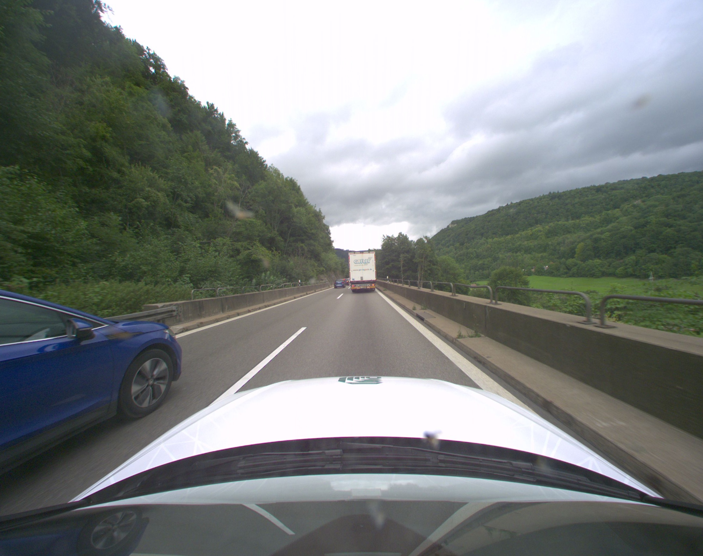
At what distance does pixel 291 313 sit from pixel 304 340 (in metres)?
5.64

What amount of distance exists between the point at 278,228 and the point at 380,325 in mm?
47277

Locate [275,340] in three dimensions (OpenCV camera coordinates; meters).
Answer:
(-2.01, 1.57, 6.55)

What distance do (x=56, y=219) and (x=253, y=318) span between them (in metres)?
6.89

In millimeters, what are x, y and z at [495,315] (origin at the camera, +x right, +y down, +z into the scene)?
(2843, 790, 5359)

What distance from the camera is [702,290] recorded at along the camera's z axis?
839cm

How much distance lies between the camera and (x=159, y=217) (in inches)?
809

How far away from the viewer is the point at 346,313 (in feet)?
36.6

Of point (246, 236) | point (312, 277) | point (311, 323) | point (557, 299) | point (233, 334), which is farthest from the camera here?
point (312, 277)

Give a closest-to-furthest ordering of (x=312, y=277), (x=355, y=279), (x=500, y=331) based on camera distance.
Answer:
(x=500, y=331) < (x=355, y=279) < (x=312, y=277)

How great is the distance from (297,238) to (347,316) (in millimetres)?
46127

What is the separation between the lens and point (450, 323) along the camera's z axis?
7503mm

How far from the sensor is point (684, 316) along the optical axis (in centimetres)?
657

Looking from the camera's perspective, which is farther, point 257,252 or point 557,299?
point 257,252

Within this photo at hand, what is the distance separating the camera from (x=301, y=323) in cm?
909

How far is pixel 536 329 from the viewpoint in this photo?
13.4ft

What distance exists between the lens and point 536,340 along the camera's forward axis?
162 inches

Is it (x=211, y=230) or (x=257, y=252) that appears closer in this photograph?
(x=211, y=230)

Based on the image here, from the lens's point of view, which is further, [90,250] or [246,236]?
[246,236]

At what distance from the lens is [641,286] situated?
10122 millimetres

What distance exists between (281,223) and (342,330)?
165 feet

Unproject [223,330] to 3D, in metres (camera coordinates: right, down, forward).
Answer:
(-4.08, 1.62, 8.03)

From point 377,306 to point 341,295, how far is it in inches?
393
